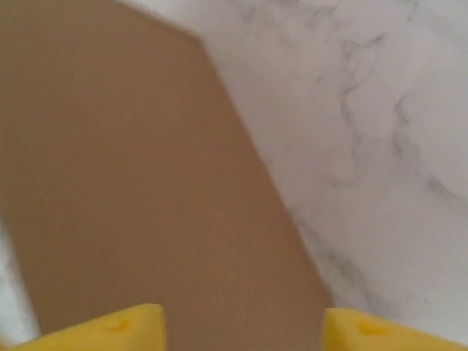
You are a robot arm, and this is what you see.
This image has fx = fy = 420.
### Do I correct left or right to get aligned with the box near (125, 193)?
Left

### how far till the fingertips are even with the box near (125, 193)
In cm, please.
8.7 centimeters

